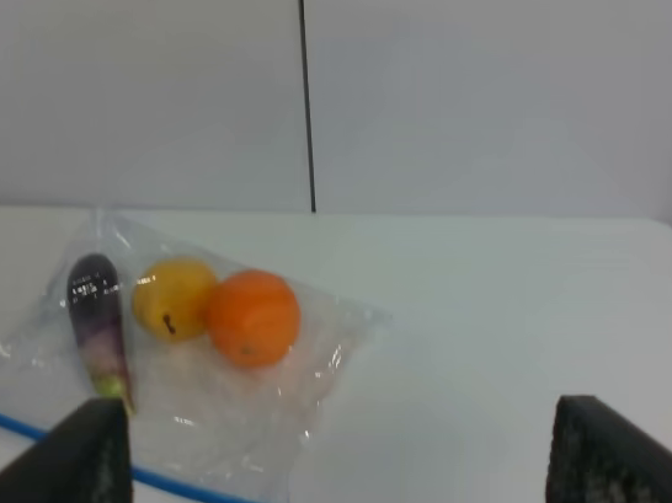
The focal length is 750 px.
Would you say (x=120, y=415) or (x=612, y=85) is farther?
(x=612, y=85)

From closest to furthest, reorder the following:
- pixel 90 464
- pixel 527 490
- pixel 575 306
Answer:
1. pixel 90 464
2. pixel 527 490
3. pixel 575 306

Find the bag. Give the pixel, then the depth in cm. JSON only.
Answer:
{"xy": [180, 385], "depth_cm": 59.6}

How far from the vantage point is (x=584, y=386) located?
585 millimetres

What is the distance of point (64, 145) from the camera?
0.76 m

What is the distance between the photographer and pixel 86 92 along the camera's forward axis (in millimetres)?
720

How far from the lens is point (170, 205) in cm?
80.2

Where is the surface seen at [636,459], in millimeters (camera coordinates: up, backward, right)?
(-26, -96, 38)

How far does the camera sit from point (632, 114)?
2.258 ft

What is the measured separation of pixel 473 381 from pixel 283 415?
5.92 inches

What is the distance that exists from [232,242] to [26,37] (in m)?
0.27

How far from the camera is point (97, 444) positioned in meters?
0.10

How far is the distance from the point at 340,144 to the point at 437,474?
33.9cm

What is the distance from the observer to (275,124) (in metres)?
0.72

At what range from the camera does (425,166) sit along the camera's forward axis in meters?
0.74

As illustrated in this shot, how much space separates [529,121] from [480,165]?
0.06m

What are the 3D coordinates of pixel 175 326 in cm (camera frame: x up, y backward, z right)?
(-6.1, -60.9, -13.1)

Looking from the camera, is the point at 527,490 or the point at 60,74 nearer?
the point at 527,490
